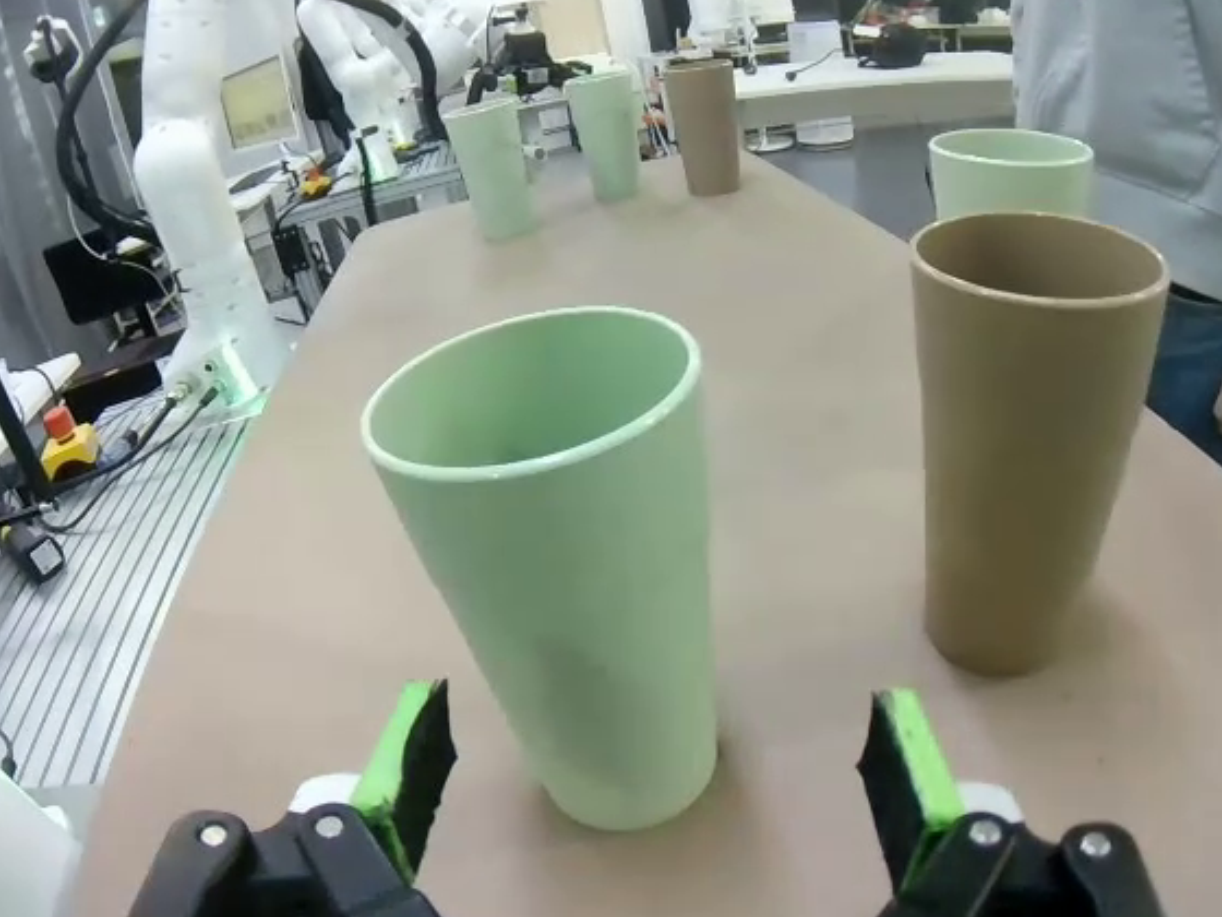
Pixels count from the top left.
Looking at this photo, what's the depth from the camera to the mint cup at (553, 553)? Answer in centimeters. 17.5 centimeters.
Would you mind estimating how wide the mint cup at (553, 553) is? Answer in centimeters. 7.4 centimeters.
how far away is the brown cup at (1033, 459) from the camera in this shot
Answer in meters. 0.214 meters.
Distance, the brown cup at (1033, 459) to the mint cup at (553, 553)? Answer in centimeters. 14.9 centimeters.
